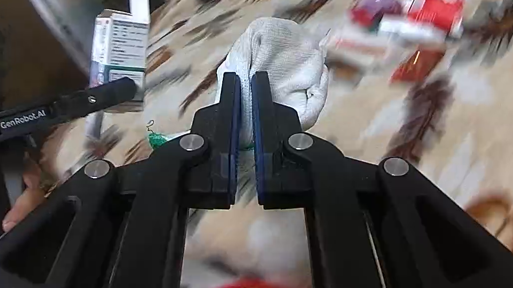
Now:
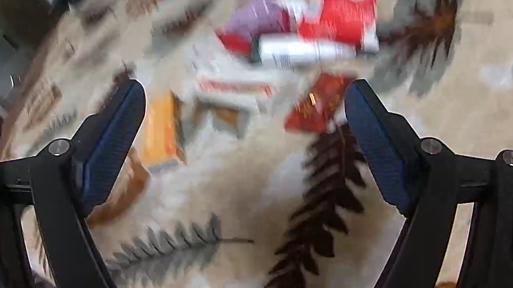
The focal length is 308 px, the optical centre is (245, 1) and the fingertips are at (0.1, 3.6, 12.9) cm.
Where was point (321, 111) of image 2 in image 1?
[419, 70]
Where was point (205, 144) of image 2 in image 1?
[329, 89]
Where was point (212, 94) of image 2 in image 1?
[341, 52]
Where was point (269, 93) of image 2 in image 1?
[383, 56]
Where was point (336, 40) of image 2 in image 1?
[433, 26]
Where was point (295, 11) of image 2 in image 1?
[406, 3]
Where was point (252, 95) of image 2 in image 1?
[370, 56]
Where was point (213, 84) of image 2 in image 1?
[345, 43]
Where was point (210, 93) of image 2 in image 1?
[340, 51]
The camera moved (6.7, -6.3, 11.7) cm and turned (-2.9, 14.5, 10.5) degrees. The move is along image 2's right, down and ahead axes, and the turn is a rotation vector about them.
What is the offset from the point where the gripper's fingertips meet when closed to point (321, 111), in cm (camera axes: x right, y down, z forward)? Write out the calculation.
Match in image 1: (419, 70)
Lens distortion: large, but it mostly cancels out here
Corrected for the turn = (419, 70) rotated by (2.9, -14.5, -10.5) degrees = (334, 25)
Disparity in y = 25 - 111 = -86 px
Pixels from centre = 25 - 1 = 24 px
Depth = (focal length * move down - pixels from centre * move ahead) / disparity = (308 * (-6.3) - 24 * 11.7) / (-86) = (-1940.4 - 280.8) / (-86) = -2221.2 / (-86) = 25.8 cm
Right of the camera: about 6.8 cm
Down from the camera: about 10.0 cm
From the fingertips = (right, down, depth) - fingertips = (6.8, 10.0, 25.8) - (0.1, 3.6, 12.9) = (6.7, 6.4, 12.9) cm
Between the fingers? no
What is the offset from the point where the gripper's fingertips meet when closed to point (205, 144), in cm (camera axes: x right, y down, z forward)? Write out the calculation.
Match in image 1: (329, 89)
Lens distortion: too large to triangulate
Depth by eye: about 30.7 cm
Right of the camera: about -4.4 cm
Down from the camera: about 15.7 cm
From the fingertips = (right, down, depth) - fingertips = (-4.4, 15.7, 30.7) - (0.1, 3.6, 12.9) = (-4.5, 12.1, 17.8) cm
Between the fingers? no
